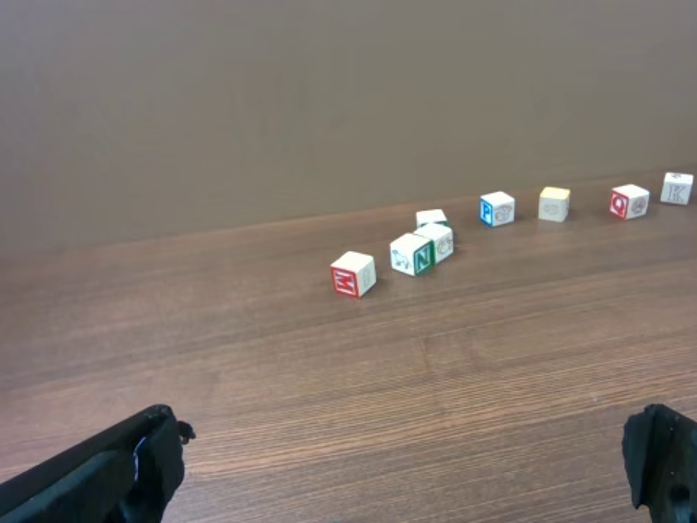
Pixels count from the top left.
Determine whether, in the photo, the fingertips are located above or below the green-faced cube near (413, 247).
In the photo, the fingertips are below the green-faced cube near (413, 247).
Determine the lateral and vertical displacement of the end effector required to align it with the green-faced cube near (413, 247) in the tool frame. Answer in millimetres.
1 millimetre to the right, 118 millimetres down.
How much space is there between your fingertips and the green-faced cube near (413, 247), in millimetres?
About 370 millimetres.
